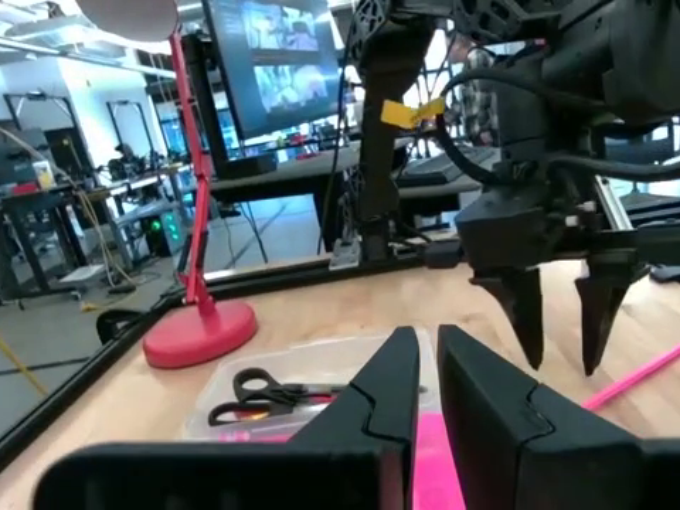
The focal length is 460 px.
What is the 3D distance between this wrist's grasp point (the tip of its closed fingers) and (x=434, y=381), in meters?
0.326

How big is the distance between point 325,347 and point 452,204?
2.258 ft

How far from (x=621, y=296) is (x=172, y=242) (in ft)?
16.732

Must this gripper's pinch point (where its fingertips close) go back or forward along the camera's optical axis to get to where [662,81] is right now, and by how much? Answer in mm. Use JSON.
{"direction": "forward", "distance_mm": 91}

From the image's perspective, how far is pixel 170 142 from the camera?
535.0cm

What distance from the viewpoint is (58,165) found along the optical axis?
4568mm

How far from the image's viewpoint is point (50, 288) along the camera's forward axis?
4268 millimetres

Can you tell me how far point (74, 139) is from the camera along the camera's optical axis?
4730 millimetres

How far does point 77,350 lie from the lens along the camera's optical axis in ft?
10.208

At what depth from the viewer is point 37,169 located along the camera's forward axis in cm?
415.3

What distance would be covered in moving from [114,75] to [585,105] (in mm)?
5945

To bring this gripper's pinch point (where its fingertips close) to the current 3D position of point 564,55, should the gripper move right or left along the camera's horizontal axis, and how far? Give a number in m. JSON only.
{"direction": "right", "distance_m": 0.099}

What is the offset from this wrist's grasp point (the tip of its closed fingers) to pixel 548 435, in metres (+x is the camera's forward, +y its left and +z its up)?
(-0.053, -0.007, -0.003)

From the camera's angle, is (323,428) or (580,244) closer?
(323,428)

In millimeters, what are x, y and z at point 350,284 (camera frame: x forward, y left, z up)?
(754, -19, -48)

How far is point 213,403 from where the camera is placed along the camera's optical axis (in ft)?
1.452

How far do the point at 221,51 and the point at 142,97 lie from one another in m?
4.829

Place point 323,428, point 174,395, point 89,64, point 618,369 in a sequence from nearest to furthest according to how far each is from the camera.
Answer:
point 323,428, point 618,369, point 174,395, point 89,64

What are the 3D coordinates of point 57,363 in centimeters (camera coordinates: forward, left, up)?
(296.8, 173.8, -67.2)

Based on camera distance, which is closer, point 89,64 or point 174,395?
point 174,395

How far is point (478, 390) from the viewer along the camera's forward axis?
0.072m

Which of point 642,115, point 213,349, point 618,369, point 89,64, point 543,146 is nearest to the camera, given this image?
point 642,115

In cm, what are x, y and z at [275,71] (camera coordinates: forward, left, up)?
(135.0, 18.4, 53.1)

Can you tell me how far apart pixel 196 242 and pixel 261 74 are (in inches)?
31.23

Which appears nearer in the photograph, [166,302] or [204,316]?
[204,316]

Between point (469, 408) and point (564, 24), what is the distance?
0.251 metres

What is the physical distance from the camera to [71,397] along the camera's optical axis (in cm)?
55.3
